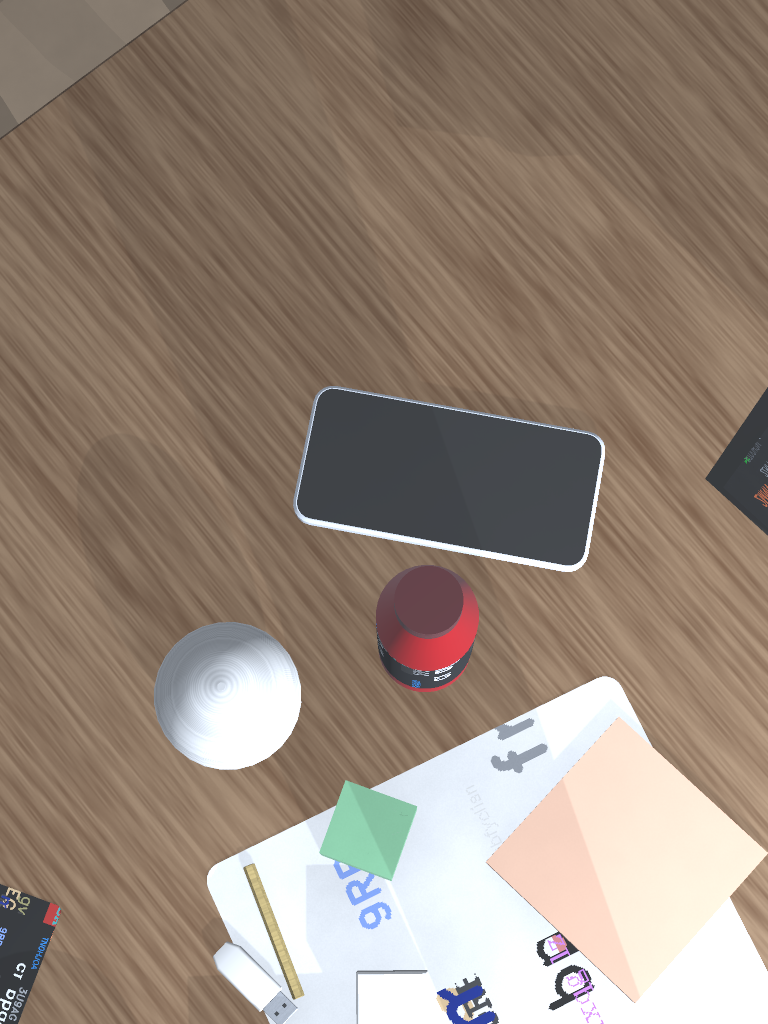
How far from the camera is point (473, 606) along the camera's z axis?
85.2cm

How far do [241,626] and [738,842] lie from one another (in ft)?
0.864

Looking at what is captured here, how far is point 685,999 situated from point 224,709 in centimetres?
26.4

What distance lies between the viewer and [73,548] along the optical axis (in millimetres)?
962

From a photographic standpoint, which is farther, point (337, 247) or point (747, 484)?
point (337, 247)

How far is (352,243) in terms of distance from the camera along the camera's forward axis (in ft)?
3.268

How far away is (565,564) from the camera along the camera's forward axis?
95.0cm

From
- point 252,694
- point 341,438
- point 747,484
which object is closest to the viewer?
point 747,484

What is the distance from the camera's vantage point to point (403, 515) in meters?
0.956

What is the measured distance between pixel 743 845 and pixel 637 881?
55mm

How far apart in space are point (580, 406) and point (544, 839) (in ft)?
0.727

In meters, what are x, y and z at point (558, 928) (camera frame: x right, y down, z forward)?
(0.084, 0.201, 0.914)

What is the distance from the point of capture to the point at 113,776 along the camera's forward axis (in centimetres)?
93.7

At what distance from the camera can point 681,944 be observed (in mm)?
911

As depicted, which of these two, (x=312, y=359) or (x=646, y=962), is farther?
(x=312, y=359)

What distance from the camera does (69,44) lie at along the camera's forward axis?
5.822ft

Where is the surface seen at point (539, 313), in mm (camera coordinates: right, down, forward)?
(81, -103, 987)
